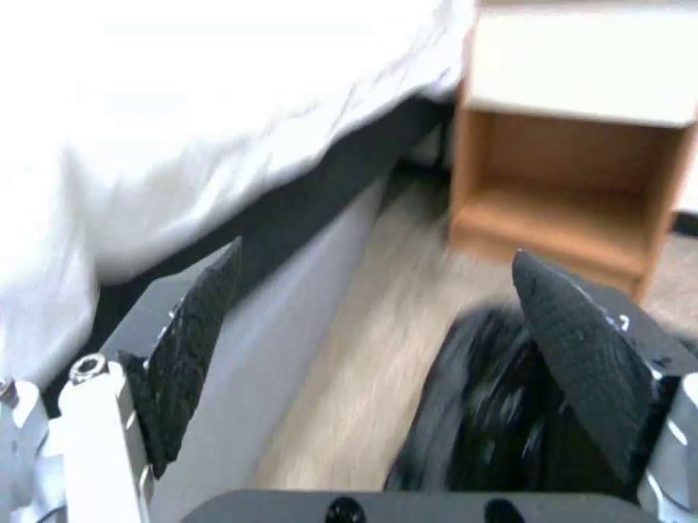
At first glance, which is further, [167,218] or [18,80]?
[167,218]

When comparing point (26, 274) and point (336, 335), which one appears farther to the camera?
point (336, 335)

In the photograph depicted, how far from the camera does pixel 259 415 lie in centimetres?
47.9

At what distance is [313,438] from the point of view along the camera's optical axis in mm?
520

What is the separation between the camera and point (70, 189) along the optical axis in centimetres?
19.0

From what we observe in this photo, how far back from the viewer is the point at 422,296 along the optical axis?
73.0 centimetres

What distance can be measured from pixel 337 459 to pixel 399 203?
0.628 metres

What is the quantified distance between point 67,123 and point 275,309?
1.018ft

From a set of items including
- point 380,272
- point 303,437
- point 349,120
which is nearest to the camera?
point 349,120

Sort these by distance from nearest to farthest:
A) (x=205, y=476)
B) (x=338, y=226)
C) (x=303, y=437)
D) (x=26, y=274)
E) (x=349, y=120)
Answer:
1. (x=26, y=274)
2. (x=205, y=476)
3. (x=349, y=120)
4. (x=303, y=437)
5. (x=338, y=226)

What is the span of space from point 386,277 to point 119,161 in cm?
61.3

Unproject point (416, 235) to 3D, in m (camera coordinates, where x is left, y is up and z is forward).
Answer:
(-0.175, 0.047, 0.889)

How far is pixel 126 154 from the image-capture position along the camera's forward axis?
0.216 meters

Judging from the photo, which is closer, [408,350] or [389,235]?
[408,350]

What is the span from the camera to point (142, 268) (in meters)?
0.272

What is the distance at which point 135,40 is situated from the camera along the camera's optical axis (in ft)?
0.674

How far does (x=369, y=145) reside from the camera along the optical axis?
62.2 cm

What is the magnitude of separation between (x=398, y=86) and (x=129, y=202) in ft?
1.389

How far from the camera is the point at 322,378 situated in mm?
594

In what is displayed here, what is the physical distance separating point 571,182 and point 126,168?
1010 mm

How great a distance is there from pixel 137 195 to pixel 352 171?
0.392 meters

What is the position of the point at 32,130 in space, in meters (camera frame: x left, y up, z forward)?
(0.150, 0.047, 0.167)

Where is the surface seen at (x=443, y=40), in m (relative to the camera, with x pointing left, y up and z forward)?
(-0.169, 0.287, 0.609)
